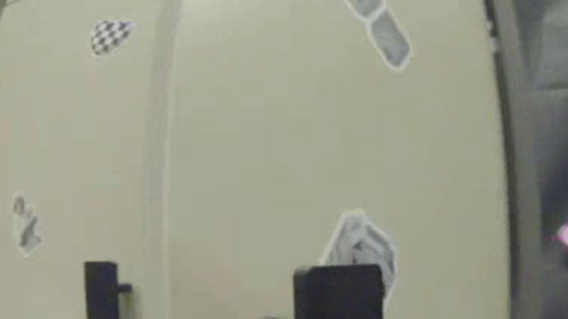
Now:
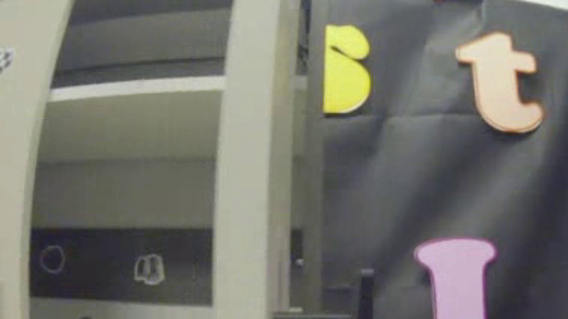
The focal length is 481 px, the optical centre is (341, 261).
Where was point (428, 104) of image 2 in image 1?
[555, 78]
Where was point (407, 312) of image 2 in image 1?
[551, 297]
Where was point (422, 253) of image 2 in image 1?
[566, 234]
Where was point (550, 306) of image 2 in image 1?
out of view
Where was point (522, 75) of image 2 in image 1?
out of view
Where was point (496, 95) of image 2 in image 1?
out of view
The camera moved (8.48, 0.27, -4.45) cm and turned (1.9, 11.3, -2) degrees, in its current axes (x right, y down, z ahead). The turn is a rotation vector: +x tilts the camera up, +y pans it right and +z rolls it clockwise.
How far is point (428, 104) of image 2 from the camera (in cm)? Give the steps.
Same point in image 1: (555, 78)
Lens distortion: too large to triangulate
Estimated depth ≈ 89.0 cm
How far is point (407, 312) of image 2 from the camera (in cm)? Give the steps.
Same point in image 1: (551, 297)
Lens distortion: too large to triangulate
Estimated depth ≈ 85.8 cm
